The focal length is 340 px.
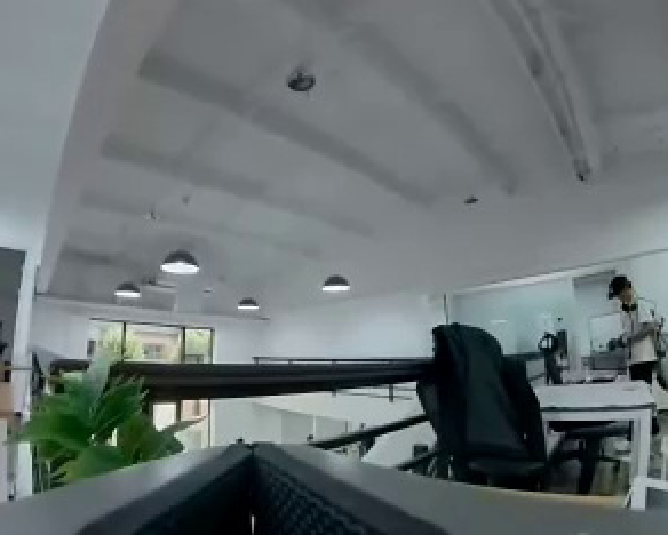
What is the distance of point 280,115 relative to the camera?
365.4cm

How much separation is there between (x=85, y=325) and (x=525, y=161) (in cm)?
846.1

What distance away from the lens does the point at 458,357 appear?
4.456ft

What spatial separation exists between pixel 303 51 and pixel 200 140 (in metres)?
1.743

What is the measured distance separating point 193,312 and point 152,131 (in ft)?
15.762

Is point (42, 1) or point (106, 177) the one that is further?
point (106, 177)

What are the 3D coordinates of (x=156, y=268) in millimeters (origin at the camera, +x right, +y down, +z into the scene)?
(-3948, 5, 7056)

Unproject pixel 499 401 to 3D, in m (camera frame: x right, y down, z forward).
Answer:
(0.658, 0.504, 1.283)

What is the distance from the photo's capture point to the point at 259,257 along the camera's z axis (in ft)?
25.180

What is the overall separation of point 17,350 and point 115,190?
2.754m

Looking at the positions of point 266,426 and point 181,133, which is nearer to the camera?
point 181,133

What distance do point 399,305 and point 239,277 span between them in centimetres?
363.2

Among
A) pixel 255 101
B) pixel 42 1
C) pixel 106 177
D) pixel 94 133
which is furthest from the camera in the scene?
pixel 106 177

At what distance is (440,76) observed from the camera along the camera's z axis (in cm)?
320.9

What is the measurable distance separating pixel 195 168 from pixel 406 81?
2893mm

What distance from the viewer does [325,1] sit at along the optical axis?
233.1 centimetres

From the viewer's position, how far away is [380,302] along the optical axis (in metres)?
6.969

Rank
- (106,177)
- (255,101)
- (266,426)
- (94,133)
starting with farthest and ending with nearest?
(266,426), (106,177), (255,101), (94,133)

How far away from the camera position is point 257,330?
8.343 m

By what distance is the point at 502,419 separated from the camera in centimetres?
123.4

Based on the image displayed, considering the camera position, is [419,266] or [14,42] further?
[419,266]

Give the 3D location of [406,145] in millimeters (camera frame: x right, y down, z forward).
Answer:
(950, -1553, 4395)

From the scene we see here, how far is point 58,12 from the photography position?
1873 mm
